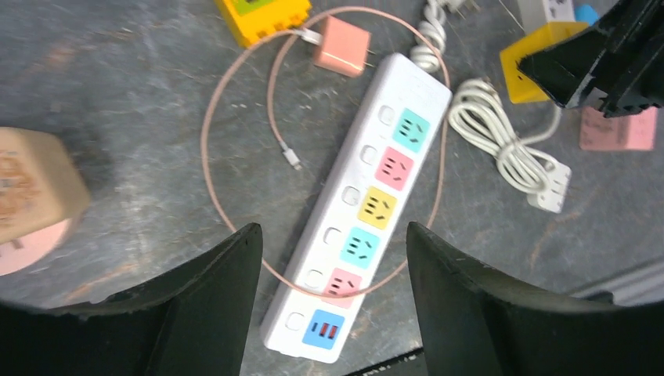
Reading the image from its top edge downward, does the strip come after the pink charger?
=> Yes.
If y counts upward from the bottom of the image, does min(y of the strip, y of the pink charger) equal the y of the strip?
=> Yes.
